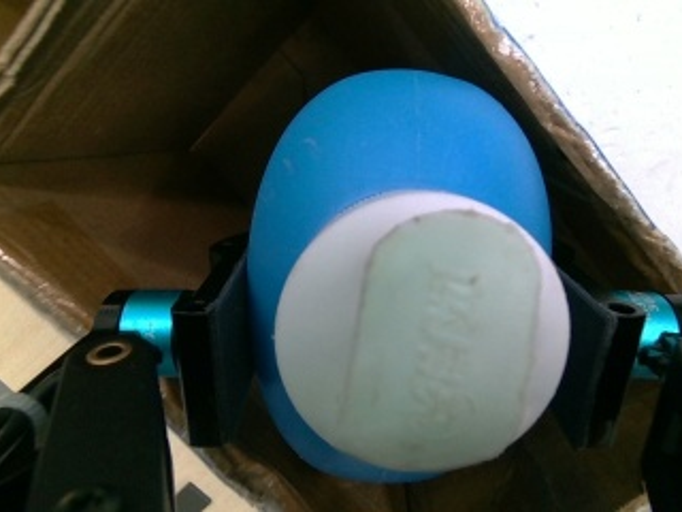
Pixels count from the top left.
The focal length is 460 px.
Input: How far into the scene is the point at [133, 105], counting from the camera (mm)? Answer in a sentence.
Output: I'd say 140 mm.
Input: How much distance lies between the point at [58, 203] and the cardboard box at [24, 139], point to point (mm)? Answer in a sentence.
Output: The distance is about 16 mm.
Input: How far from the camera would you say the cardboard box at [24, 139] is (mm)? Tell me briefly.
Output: Maybe 104 mm.
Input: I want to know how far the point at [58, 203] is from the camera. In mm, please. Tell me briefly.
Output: 113 mm or so.
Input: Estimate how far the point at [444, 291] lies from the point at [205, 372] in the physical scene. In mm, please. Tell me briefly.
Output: Looks like 42 mm.
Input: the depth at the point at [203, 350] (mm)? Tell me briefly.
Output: 77 mm, roughly.
